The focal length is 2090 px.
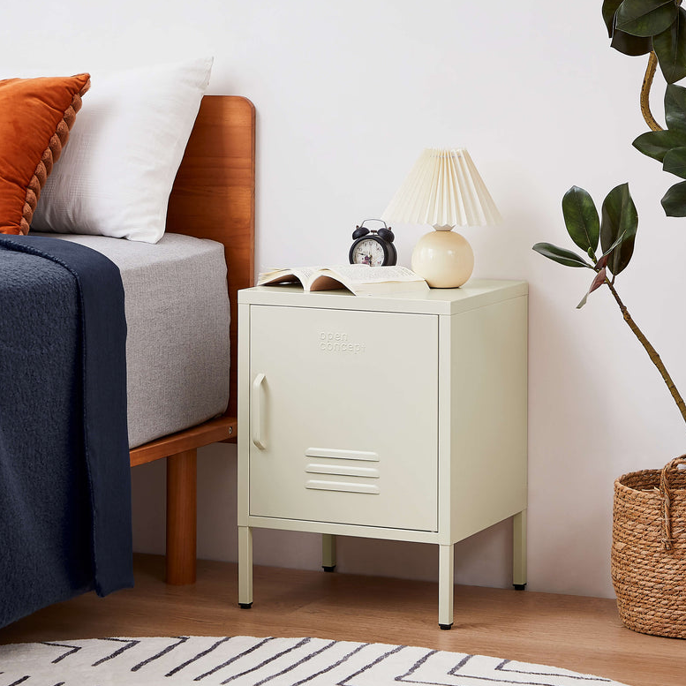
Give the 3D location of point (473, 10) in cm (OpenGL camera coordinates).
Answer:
(26, 66, -411)

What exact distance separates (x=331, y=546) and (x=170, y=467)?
0.42m

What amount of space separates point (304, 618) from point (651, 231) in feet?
3.22

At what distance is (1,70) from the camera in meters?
4.56

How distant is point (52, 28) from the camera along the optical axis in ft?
15.6

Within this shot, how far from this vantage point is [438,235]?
154 inches

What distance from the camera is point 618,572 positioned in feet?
12.2

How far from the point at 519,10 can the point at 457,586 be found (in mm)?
1171

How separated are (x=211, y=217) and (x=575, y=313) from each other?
2.84 ft

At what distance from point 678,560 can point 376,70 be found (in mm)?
1258

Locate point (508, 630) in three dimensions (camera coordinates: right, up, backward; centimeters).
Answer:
(30, -51, -373)

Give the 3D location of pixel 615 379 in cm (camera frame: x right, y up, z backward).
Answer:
(53, -7, -405)

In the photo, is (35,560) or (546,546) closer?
(35,560)

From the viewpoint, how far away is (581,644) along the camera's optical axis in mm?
3608

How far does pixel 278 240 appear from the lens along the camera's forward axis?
14.6 ft

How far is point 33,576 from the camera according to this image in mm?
3234

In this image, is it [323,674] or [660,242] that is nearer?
[323,674]

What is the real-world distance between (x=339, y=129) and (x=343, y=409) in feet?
2.65

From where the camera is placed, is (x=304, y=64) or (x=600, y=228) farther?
(x=304, y=64)

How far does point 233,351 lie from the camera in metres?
4.42

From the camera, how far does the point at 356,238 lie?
13.6 ft
